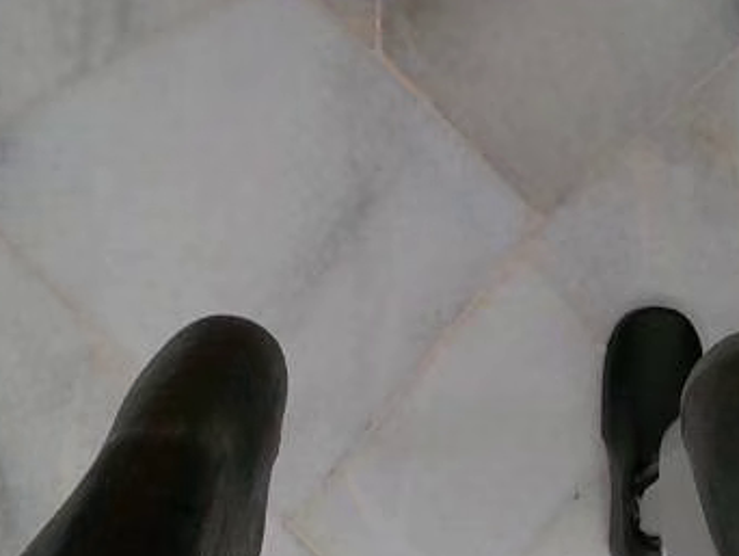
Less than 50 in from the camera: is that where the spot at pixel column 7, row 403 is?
yes
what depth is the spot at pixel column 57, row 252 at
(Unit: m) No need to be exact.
0.67 m
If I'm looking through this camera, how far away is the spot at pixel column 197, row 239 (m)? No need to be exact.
0.66 m
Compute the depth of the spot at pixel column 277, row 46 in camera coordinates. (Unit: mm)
655 mm
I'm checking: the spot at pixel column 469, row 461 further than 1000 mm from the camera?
no
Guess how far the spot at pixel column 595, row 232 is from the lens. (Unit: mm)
624 mm
